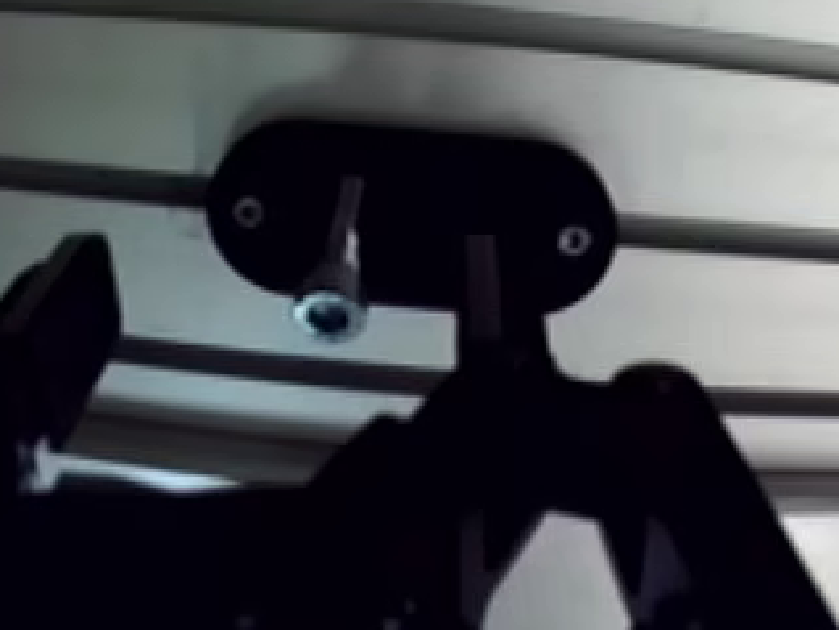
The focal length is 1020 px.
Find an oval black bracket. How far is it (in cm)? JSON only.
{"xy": [449, 185], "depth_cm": 25.2}
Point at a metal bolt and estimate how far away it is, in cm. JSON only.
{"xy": [573, 238], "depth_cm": 25.2}
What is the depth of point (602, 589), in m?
0.29
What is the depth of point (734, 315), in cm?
27.1
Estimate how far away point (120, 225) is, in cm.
26.4
